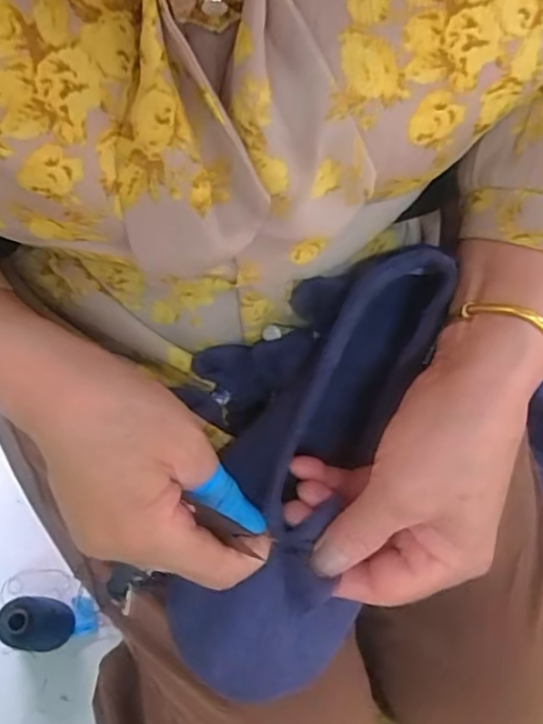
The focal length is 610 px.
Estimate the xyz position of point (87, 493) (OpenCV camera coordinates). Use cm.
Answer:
(-7.5, 5.4, 25.0)

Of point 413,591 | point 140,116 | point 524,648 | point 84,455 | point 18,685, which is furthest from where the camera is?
point 18,685

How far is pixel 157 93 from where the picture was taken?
0.207m

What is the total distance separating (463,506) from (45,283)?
24.1 centimetres

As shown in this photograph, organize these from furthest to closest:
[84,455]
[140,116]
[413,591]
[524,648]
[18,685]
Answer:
[18,685] > [524,648] > [413,591] > [84,455] > [140,116]

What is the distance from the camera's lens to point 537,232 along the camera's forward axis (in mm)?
285

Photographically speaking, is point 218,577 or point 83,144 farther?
point 218,577

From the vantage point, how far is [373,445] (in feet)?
1.053

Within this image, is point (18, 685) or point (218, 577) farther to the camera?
point (18, 685)

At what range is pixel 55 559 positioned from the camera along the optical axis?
77.7 centimetres

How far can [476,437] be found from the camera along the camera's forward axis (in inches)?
10.02

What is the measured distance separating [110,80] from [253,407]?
20.2 centimetres

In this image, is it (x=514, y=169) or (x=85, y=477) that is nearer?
(x=85, y=477)

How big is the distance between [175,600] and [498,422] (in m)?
0.170

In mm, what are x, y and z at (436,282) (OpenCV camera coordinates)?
(83, -40, 311)

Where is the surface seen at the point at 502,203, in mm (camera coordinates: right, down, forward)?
(112, -77, 299)

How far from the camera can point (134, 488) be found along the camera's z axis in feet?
0.810

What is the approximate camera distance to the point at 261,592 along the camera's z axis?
0.285m

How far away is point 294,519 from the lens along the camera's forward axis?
0.297m

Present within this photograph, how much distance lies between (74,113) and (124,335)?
0.496 ft

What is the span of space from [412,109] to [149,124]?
9.6cm

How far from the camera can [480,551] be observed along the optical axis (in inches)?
10.11

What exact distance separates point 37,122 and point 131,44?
44mm
